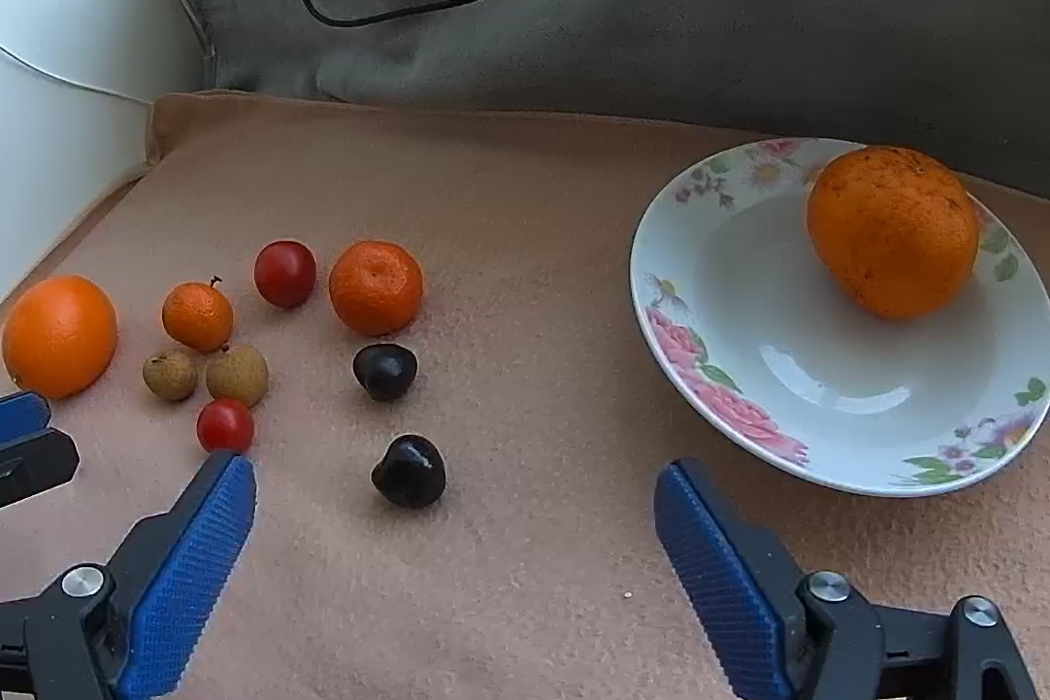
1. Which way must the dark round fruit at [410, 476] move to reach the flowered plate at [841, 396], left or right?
right
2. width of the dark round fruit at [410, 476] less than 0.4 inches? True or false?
False
